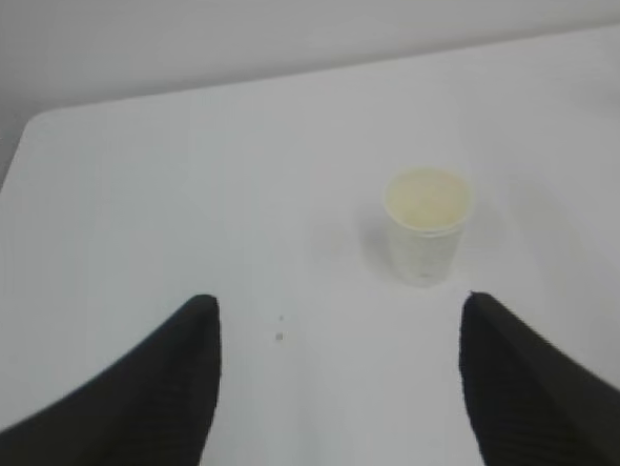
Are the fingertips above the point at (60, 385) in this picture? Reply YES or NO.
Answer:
YES
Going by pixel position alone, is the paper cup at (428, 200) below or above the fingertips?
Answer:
above
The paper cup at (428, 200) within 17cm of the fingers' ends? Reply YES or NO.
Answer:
NO
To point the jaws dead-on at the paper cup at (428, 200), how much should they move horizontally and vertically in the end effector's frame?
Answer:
right 8.2cm, down 9.5cm
